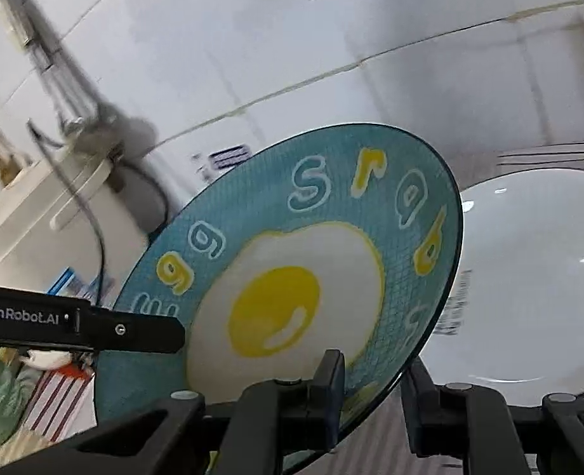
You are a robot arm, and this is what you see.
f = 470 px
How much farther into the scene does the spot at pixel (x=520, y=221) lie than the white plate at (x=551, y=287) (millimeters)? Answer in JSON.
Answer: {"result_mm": 50}
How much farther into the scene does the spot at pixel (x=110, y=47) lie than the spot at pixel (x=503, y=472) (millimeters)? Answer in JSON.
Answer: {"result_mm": 469}
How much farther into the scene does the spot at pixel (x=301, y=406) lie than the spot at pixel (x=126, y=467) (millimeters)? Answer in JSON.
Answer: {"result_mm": 31}
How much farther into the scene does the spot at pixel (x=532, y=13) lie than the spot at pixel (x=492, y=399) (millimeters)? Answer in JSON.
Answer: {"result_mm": 239}
